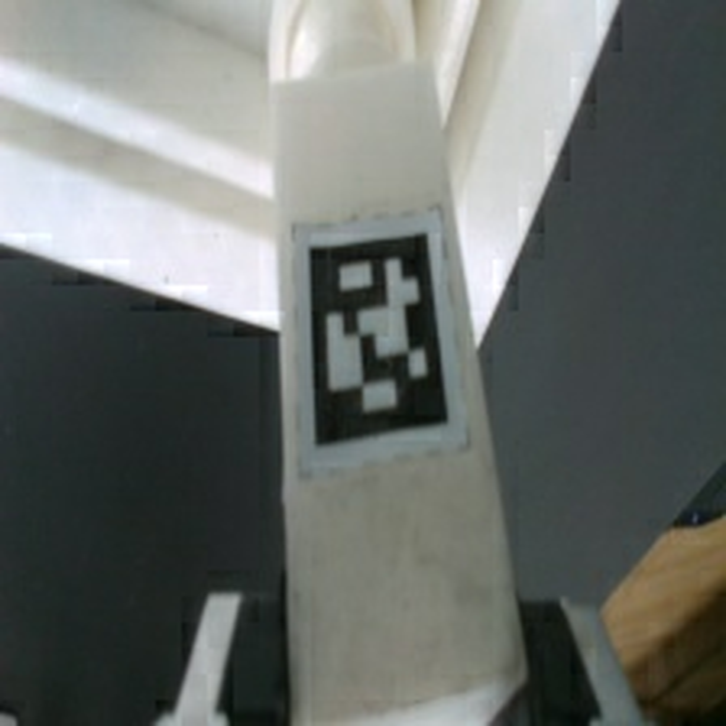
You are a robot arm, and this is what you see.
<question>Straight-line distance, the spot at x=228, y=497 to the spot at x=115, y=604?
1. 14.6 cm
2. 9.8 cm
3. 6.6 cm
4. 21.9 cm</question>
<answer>2.</answer>
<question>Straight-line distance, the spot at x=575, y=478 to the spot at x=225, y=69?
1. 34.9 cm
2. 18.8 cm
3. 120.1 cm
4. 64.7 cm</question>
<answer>2.</answer>
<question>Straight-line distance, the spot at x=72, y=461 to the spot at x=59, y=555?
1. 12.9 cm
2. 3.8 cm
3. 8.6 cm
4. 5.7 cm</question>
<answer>4.</answer>
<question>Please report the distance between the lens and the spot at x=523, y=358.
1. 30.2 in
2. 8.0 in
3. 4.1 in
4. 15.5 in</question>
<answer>2.</answer>
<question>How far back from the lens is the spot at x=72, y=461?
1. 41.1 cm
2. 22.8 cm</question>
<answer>2.</answer>
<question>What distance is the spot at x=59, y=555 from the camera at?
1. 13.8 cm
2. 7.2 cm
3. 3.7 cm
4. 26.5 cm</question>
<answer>4.</answer>
